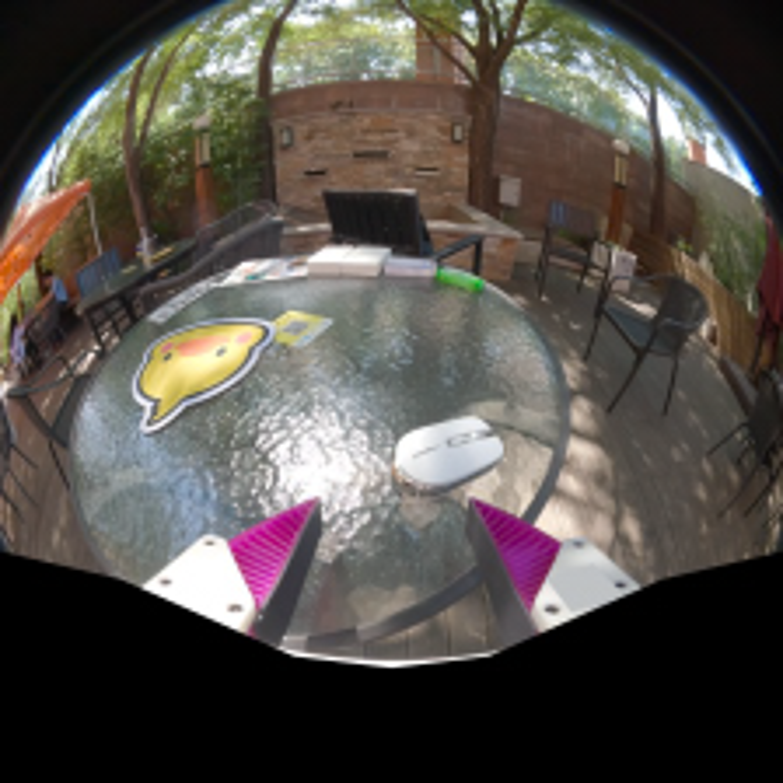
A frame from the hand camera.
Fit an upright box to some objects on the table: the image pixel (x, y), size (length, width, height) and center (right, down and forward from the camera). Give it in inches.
1. white computer mouse: [438, 456], [3.6, 2.1, 0.9], [1.9, 2.2, 9.8] in

